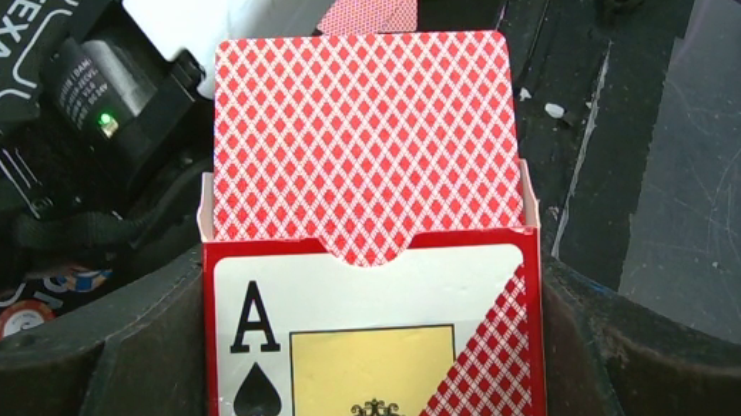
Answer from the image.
Q: Would a depth camera at this viewpoint give the red chip at (29, 312) a lesser depth reading than the playing card at (355, 334)?
A: no
Q: Panning which way, left or right, would carry the red chip at (29, 312) out of view before it ever reaches the centre?
A: right
Q: Reading the image from its right edge, does the red chip at (29, 312) come later than the playing card at (355, 334)?
A: yes
Q: Moving at the same steady speed straight from the camera, which could the gripper reach last, the red chip at (29, 312) or the playing card at (355, 334)?
A: the red chip
